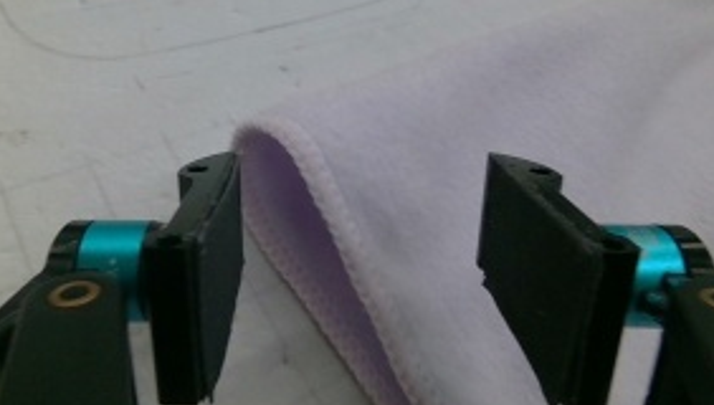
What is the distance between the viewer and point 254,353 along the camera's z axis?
4.53 inches

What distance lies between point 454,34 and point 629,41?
82mm

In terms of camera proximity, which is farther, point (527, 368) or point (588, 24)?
point (588, 24)

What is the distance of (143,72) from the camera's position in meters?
0.150

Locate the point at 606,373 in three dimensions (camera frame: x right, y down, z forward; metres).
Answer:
(0.033, 0.023, 0.077)

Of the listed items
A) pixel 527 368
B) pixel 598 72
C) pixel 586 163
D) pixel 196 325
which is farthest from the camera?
pixel 598 72

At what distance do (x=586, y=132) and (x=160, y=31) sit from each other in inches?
5.76

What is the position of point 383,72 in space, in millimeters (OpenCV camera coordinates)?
(8, -40, 168)

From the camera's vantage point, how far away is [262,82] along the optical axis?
0.162 m

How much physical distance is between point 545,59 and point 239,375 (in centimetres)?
15.9

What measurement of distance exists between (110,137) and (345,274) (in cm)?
7.4

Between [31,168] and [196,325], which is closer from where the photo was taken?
[196,325]

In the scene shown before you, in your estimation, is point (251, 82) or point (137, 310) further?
point (251, 82)

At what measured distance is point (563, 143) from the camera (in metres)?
0.189

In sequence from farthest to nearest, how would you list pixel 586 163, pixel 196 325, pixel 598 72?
pixel 598 72 > pixel 586 163 > pixel 196 325

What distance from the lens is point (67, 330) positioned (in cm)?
6.0

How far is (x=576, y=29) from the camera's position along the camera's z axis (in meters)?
0.224

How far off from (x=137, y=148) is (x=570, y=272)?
0.104m

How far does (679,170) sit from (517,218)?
0.139 meters

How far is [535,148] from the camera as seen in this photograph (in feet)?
0.600

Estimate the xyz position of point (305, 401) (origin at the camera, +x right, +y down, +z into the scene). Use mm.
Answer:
(-11, 40, 113)

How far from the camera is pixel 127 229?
0.250ft

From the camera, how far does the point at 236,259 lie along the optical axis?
0.091m
